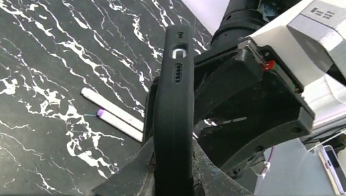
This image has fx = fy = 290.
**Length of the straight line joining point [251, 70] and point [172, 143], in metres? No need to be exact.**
0.10 m

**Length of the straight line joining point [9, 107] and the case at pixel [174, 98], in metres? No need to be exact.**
0.33 m

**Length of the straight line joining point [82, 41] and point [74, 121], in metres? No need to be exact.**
0.15 m

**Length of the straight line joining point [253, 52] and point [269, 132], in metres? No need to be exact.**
0.06 m

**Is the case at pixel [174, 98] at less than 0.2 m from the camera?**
Yes

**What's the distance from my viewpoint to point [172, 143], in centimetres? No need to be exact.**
9 cm

